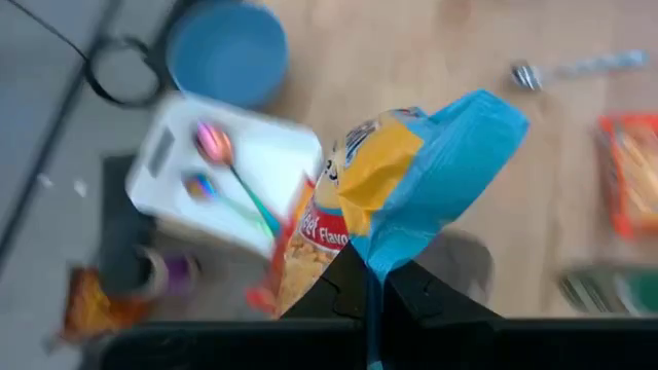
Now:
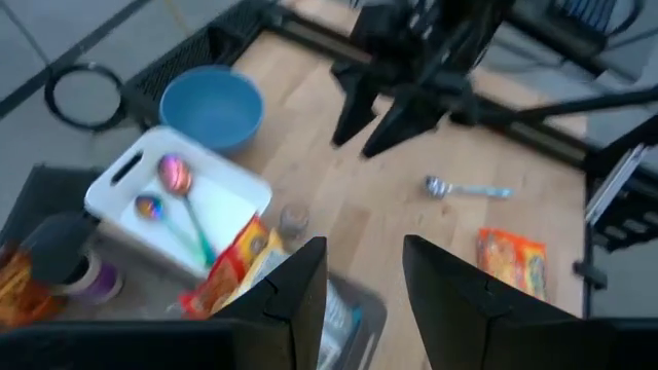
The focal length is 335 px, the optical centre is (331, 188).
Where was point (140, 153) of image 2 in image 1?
[168, 132]
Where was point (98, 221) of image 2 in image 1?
[151, 217]
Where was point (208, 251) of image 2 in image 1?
[270, 220]
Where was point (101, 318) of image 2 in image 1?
[190, 305]
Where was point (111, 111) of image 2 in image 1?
[151, 80]
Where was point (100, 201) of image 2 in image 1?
[147, 197]
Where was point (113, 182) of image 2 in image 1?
[153, 171]
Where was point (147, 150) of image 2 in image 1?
[175, 126]
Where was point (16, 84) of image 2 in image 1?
[66, 79]
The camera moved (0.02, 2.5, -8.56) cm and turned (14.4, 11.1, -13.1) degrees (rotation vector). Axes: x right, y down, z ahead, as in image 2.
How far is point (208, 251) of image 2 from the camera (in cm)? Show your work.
Same point in image 1: (270, 220)
Lens distortion: small
With the camera's turn undone = (270, 220) rotated by (-14.4, -11.1, 13.1) degrees = (178, 288)
Disparity in y = 288 − 251 = 37 px
Pixels from centre = 288 − 188 = 100 px
Depth = (focal length × move down − pixels from centre × move ahead) ÷ disparity = (335 × 2.5 − 100 × (-8.56)) ÷ 37 = (837.5 − (-856)) ÷ 37 = 1693.5 ÷ 37 = 45.8 cm
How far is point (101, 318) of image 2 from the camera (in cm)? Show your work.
Same point in image 1: (190, 305)
Lens distortion: small
With the camera's turn undone = (190, 305) rotated by (-14.4, -11.1, 13.1) degrees = (39, 378)
Disparity in x = 39 − 101 = -62 px
Pixels from centre = 39 − 331 = -292 px
Depth = (focal length × move right − pixels from centre × move ahead) ÷ disparity = (335 × 0.02 − (-292) × (-8.56)) ÷ (-62) = (6.7 − 2499.52) ÷ (-62) = -2492.82 ÷ (-62) = 40.2 cm
